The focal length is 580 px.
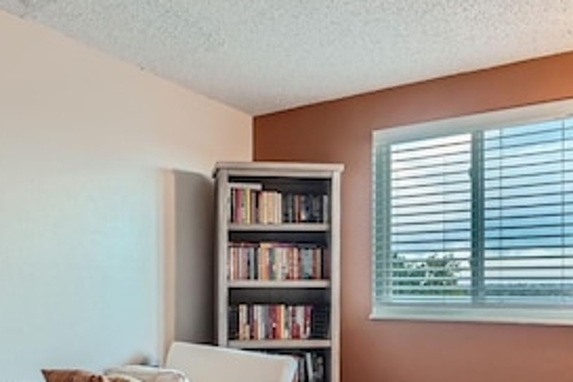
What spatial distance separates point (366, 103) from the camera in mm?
4128

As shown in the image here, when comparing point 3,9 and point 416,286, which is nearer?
point 3,9

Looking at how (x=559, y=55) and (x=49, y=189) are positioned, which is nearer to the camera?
(x=49, y=189)

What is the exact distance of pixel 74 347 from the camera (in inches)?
114

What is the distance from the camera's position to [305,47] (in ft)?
10.8

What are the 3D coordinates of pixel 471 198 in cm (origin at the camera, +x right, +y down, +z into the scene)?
(110, 7, 372)

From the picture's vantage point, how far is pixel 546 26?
316 centimetres

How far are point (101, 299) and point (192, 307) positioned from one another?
821 millimetres

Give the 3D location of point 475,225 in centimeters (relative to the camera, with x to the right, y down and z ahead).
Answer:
(113, 23, 369)

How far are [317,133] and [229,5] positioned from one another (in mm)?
1637

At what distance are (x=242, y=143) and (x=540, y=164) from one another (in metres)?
2.02

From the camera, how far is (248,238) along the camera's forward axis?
4032 millimetres

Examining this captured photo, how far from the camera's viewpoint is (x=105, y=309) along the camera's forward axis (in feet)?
10.2

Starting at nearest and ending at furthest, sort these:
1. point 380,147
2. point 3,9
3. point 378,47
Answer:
point 3,9, point 378,47, point 380,147

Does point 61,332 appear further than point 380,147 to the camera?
No

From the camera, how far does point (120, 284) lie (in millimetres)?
3237

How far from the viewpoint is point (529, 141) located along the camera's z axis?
3.59m

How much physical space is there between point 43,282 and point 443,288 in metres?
2.39

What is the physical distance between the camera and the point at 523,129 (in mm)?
3621

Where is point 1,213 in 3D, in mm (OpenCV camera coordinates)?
(-1343, 106, 2610)

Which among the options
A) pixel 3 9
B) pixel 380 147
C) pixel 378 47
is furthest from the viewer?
pixel 380 147

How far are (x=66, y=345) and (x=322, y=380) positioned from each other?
1727 millimetres

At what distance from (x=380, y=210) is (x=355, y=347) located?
93cm
